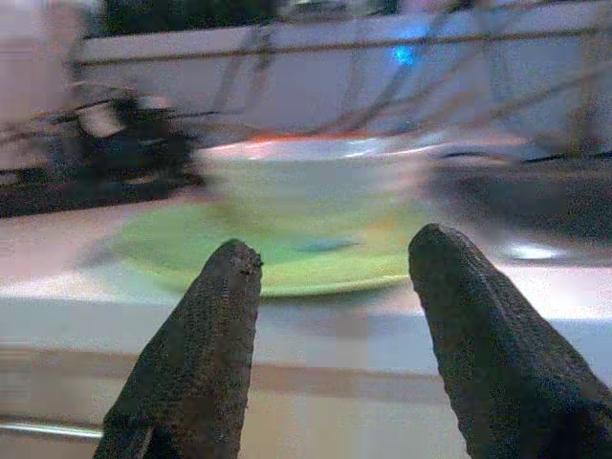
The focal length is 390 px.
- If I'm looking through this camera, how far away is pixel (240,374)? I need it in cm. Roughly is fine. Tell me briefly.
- The depth of pixel (240,374) is 8 cm.
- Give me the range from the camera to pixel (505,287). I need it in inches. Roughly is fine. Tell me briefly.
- Relative to the camera, pixel (505,287) sits at a depth of 3 in.
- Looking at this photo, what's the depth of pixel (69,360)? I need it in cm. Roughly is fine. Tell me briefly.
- Along the camera's viewing axis, pixel (69,360) is 21 cm out.
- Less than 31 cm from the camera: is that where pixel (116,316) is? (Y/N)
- Y
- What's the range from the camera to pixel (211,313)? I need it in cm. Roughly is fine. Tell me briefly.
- From the lens, pixel (211,313) is about 7 cm away.
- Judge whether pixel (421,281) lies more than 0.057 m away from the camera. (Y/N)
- Y
